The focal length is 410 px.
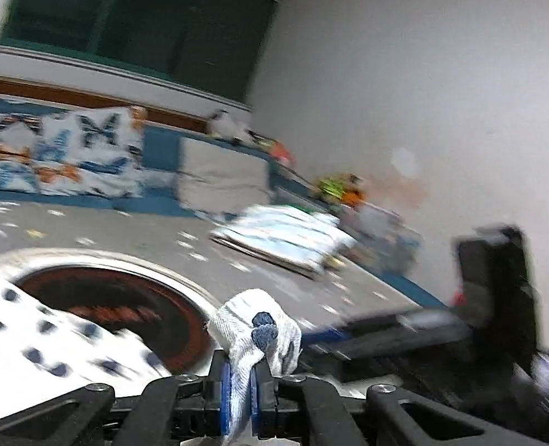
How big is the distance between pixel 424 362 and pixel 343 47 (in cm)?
283.0

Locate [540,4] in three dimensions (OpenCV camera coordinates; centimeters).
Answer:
(145.6, -121.0, 164.6)

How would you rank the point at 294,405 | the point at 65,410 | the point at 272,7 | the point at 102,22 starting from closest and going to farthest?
the point at 65,410 → the point at 294,405 → the point at 102,22 → the point at 272,7

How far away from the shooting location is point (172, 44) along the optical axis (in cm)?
289.9

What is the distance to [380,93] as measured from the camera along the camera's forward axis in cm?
245.3

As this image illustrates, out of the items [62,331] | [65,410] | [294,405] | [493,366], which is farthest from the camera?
[62,331]

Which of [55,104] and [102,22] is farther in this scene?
[102,22]

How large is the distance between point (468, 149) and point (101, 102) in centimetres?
222.1

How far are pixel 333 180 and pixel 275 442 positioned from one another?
91.40 inches

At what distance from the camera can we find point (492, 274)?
0.232 metres

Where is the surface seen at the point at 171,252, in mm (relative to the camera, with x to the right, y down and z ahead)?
(-158, 45, 620)

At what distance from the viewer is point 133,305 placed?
441 millimetres

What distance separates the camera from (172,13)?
2.787 m

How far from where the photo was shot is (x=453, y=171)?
2.049 metres

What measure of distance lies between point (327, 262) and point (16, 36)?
2.624 meters

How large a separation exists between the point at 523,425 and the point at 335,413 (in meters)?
0.250

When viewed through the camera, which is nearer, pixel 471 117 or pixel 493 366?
pixel 493 366

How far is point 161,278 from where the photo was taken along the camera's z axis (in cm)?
53.1

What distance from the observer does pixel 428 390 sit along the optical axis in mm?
239

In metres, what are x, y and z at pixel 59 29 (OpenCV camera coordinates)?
(-1.431, -1.373, 2.332)

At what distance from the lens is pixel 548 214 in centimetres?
164.3

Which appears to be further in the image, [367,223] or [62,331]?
[367,223]

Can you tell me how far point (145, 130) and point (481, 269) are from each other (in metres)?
2.168
